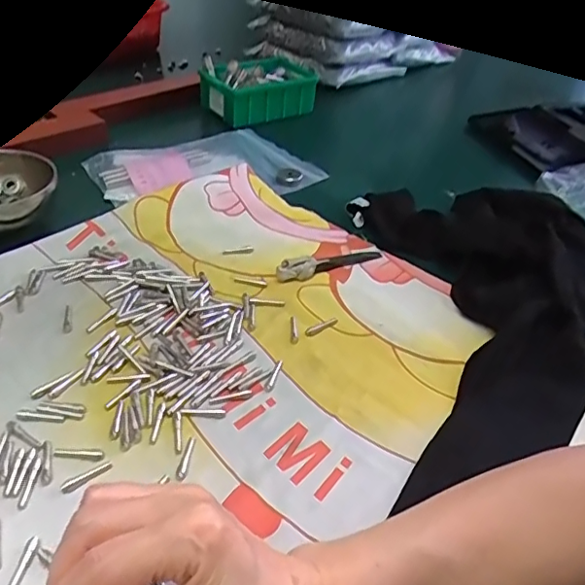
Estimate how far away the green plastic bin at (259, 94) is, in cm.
75.8
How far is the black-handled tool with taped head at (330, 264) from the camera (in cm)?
50.0
